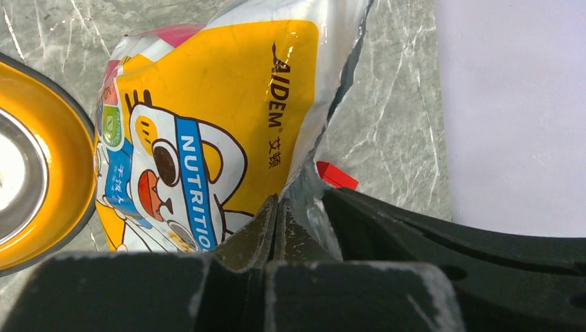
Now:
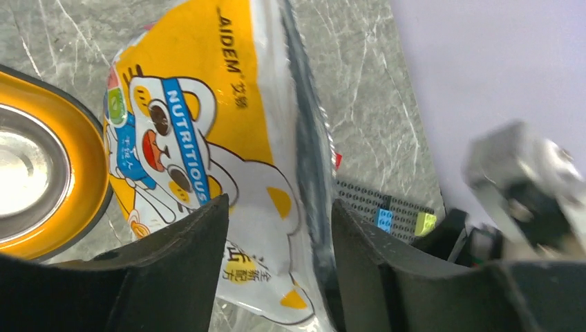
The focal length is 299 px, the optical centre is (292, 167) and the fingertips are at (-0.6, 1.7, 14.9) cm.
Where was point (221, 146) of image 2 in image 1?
[243, 213]
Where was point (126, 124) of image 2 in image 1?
[122, 151]
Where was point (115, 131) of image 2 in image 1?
[107, 152]
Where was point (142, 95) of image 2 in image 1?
[146, 128]
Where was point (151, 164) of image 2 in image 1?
[147, 210]
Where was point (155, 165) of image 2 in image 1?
[153, 213]
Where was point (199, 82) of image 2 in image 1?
[226, 135]
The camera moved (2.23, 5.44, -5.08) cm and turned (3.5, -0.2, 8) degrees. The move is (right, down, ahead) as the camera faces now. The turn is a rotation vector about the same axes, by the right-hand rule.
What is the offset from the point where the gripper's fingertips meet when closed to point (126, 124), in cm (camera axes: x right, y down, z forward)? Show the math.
Same point in image 1: (122, 151)
Lens distortion: small
Without the rotation = (122, 151) rotated by (-3.5, 0.2, -8) degrees = (124, 193)
Parallax in y = 193 − 124 = 69 px
Pixels from centre = 193 − 167 = 26 px
Depth = (focal length × move down − pixels from centre × move ahead) / parallax = (299 × 5.44 − 26 × (-5.08)) / 69 = (1626.56 − (-132.08)) / 69 = 1758.64 / 69 = 25.5 cm
Right of the camera = (x − centre x) × depth / focal length = (126 − 292) × 25.5 / 299 = -14.2 cm
Down from the camera = (y − centre y) × depth / focal length = (124 − 167) × 25.5 / 299 = -3.7 cm
Offset = (right, down, depth) − fingertips = (-14.2, -3.7, 25.5) − (-0.6, 1.7, 14.9) = (-13.6, -5.4, 10.6) cm
Between the fingers? no
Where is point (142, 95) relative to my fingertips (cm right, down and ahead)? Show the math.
Same point in image 1: (146, 128)
Lens distortion: small
Without the rotation = (146, 128) rotated by (-3.5, 0.2, -8) degrees = (145, 167)
Parallax in y = 167 − 95 = 72 px
Pixels from centre = 167 − 167 = 0 px
Depth = (focal length × move down − pixels from centre × move ahead) / parallax = (299 × 5.44 − 0 × (-5.08)) / 72 = (1626.56 − 0) / 72 = 1626.56 / 72 = 22.6 cm
Right of the camera ≈ -11.4 cm
Down from the camera ≈ -5.6 cm
Offset = (right, down, depth) − fingertips = (-11.4, -5.6, 22.6) − (-0.6, 1.7, 14.9) = (-10.8, -7.3, 7.7) cm
Between the fingers? no
